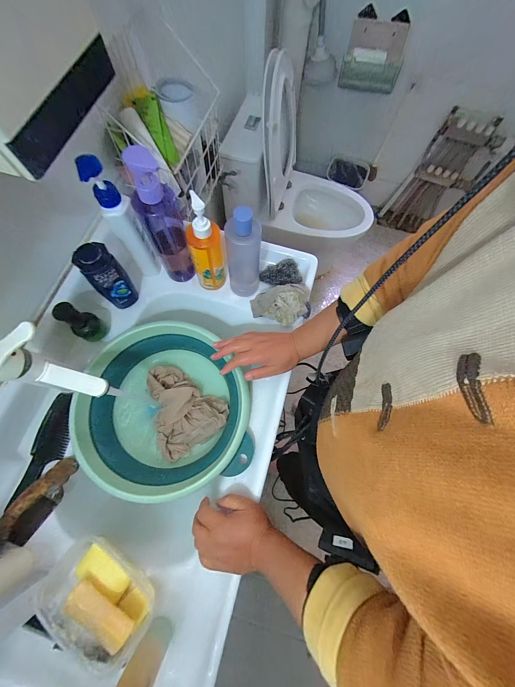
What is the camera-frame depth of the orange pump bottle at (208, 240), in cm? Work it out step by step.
Opposite edges: (191, 189), (216, 290)
Real span across the view ≈ 19.8 cm
Apparent span = √((216 - 191)² + (290 - 189)²) = 104 px
Focal length ≈ 260 px
Depth = focal length × real span / apparent span = 260 × 19.8 / 104 = 49.5 cm
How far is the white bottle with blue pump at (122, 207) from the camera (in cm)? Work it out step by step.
Opposite edges: (83, 154), (158, 274)
Real span across the view ≈ 25.2 cm
Apparent span = √((158 - 83)² + (274 - 154)²) = 142 px
Depth = focal length × real span / apparent span = 260 × 25.2 / 142 = 46.1 cm
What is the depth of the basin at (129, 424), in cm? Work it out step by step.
Opposite edges: (69, 412), (250, 412)
Real span across the view ≈ 35.8 cm
Apparent span = 250 - 69 = 181 px
Depth = focal length × real span / apparent span = 260 × 35.8 / 181 = 51.4 cm
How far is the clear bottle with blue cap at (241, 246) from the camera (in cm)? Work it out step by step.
Opposite edges: (242, 206), (242, 297)
Real span across the view ≈ 17.2 cm
Apparent span = 297 - 206 = 91 px
Depth = focal length × real span / apparent span = 260 × 17.2 / 91 = 49.1 cm
